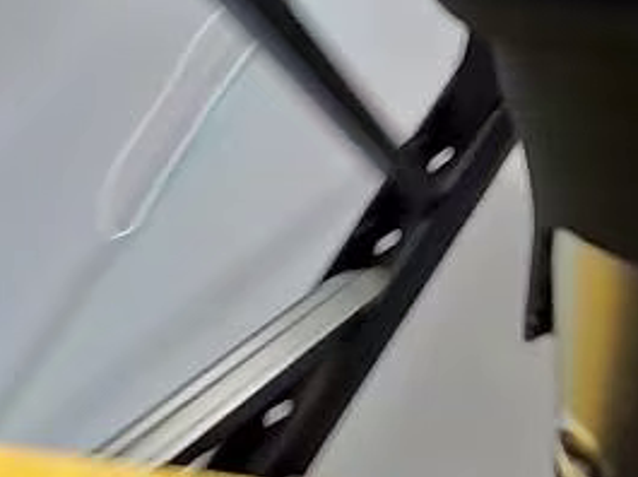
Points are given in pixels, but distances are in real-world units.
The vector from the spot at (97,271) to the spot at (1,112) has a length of 11.7 in.
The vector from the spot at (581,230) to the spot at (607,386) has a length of 1.1 in.
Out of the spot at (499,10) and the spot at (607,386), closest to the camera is the spot at (499,10).
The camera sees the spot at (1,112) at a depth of 39.3 in.
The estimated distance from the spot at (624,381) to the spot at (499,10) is 2.2 in.
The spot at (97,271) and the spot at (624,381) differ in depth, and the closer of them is the spot at (624,381).
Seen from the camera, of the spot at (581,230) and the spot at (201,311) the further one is the spot at (201,311).
